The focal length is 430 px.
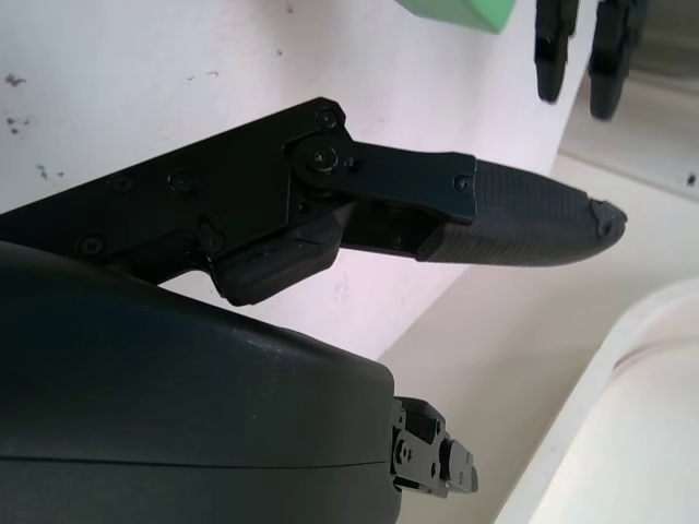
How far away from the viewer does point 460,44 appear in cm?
40.7

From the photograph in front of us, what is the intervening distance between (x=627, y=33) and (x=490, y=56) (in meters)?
0.17

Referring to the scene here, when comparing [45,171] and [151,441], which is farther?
[45,171]

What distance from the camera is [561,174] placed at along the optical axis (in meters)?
0.82

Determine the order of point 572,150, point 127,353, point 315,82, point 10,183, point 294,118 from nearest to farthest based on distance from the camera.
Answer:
point 127,353, point 294,118, point 10,183, point 315,82, point 572,150

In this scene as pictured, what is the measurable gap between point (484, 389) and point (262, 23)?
0.51 meters

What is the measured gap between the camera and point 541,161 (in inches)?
29.18

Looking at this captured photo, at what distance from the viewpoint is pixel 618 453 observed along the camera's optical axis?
514 millimetres

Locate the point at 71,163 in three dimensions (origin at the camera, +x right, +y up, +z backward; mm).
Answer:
(-149, 52, -221)

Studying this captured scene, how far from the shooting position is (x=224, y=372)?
63mm

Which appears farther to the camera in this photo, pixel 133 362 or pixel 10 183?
pixel 10 183

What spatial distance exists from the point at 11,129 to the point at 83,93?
0.117 feet

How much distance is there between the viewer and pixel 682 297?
56.1 centimetres

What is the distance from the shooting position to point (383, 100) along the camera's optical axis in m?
0.37

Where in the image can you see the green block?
(464,14)

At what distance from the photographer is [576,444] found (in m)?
0.53

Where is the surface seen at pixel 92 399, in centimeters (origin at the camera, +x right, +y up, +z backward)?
(-3.1, -1.6, -5.0)

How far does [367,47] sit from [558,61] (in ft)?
0.57
